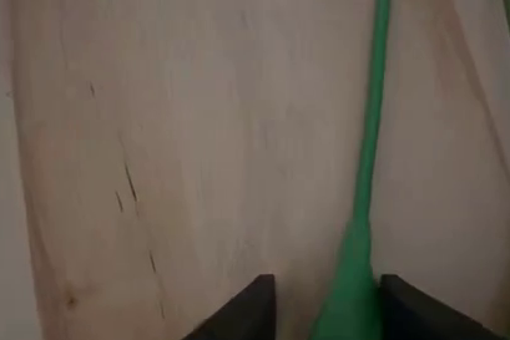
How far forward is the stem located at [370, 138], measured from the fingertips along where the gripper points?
Approx. 0.012 m.
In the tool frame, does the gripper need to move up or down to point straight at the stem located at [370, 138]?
Up.
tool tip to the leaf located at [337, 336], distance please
Approx. 0.014 m.
